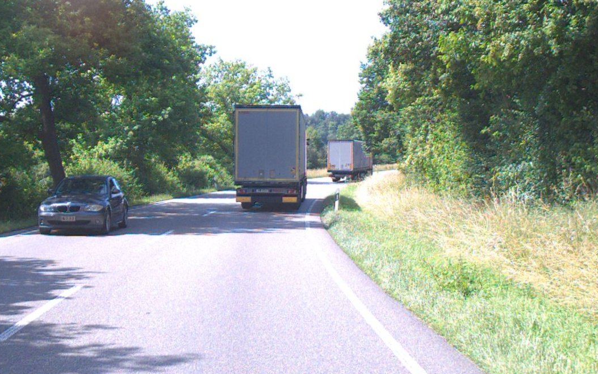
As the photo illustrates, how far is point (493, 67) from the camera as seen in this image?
19924 millimetres

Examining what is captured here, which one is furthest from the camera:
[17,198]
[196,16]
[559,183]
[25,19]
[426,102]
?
[196,16]

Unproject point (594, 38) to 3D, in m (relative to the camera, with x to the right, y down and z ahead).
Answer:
(5.48, -2.62, 17.28)

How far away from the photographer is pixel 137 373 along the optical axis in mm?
7065

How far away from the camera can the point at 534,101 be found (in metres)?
22.5

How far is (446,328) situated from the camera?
924 centimetres

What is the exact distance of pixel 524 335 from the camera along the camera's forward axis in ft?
26.2

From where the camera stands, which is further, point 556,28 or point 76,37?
point 76,37

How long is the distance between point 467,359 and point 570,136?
485 inches

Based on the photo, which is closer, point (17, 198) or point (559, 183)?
point (559, 183)

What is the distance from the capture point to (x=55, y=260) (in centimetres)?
1603

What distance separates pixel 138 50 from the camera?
26.6 m

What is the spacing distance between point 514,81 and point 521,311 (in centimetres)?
1308

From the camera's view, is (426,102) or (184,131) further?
(184,131)

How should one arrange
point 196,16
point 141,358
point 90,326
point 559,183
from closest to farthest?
point 141,358 < point 90,326 < point 559,183 < point 196,16

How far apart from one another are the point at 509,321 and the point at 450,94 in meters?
24.4

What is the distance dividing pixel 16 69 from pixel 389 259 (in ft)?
42.2

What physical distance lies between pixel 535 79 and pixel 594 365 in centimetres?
1435

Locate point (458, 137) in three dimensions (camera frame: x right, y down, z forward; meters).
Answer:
(5.20, -1.54, 30.39)

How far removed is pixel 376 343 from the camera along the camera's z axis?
852 centimetres

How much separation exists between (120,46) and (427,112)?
16314 mm

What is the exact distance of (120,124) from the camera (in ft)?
176

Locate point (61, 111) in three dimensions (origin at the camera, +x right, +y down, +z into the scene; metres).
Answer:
(-9.99, -3.05, 38.06)
